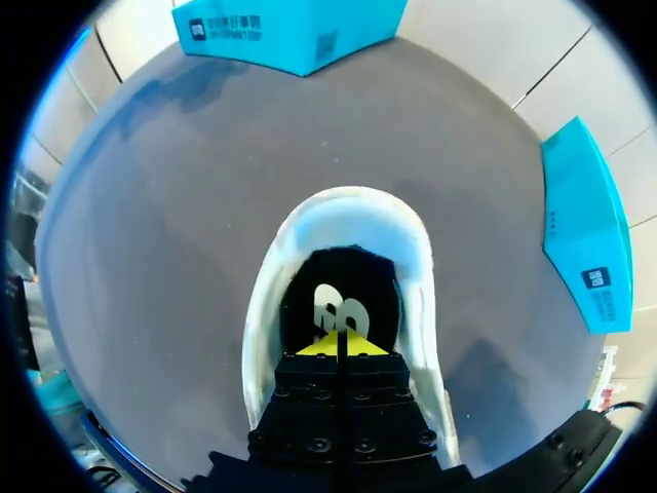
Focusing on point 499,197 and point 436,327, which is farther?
point 499,197

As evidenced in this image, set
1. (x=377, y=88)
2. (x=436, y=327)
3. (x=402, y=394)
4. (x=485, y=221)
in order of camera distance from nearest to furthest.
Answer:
(x=402, y=394)
(x=436, y=327)
(x=485, y=221)
(x=377, y=88)

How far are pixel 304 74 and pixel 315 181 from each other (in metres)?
0.174

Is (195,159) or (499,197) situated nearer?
(195,159)

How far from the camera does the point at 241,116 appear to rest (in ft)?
0.619

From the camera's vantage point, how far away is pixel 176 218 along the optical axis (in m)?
0.158

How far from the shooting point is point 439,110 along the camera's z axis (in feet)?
0.764

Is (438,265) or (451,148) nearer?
(438,265)

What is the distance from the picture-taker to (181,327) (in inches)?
5.55

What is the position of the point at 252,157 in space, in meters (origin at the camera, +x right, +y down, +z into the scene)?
(-0.087, -0.091, 0.180)

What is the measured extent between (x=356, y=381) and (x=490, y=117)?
0.424 m

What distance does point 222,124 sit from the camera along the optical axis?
18.4cm

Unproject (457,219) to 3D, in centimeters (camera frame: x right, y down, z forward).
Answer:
(11.6, -3.4, 19.6)

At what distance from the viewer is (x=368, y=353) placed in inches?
3.45

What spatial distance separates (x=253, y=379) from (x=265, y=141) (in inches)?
7.95

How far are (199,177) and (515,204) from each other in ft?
1.240

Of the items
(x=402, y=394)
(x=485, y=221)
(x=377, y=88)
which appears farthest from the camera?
(x=377, y=88)

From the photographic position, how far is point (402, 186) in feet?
0.637

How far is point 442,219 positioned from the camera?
19.4 cm

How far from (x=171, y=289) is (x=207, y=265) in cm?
4.6

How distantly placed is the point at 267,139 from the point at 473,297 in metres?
0.258

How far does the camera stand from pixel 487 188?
0.214 metres

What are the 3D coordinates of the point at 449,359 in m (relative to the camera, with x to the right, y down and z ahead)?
(0.099, 0.100, 0.167)
